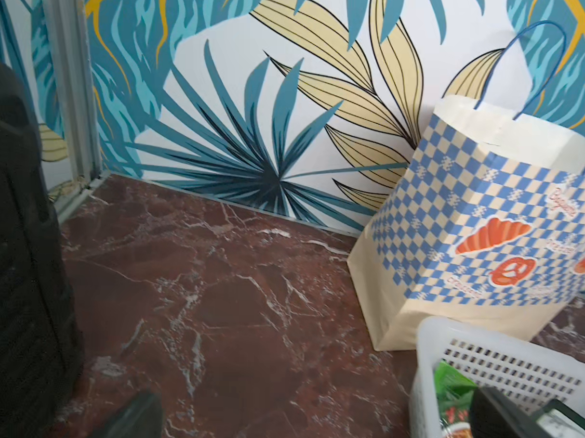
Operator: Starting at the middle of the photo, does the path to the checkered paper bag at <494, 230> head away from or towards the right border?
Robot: towards
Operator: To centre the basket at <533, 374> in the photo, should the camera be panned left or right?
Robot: right
